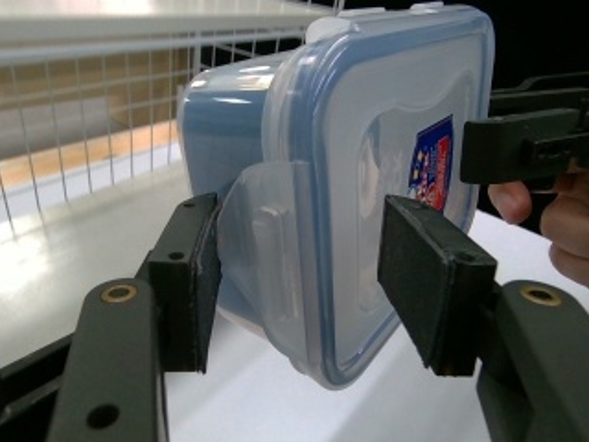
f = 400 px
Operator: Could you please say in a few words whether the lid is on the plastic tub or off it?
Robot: On the tub
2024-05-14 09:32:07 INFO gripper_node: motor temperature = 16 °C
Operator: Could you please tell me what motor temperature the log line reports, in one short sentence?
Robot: The log line reports a motor temperature of 16 °C.
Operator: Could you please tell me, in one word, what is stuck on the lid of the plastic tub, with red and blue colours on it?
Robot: Sticker
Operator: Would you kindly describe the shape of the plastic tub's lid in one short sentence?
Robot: The lid is rectangular with rounded corners.
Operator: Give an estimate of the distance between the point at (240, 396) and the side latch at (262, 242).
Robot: 187 mm
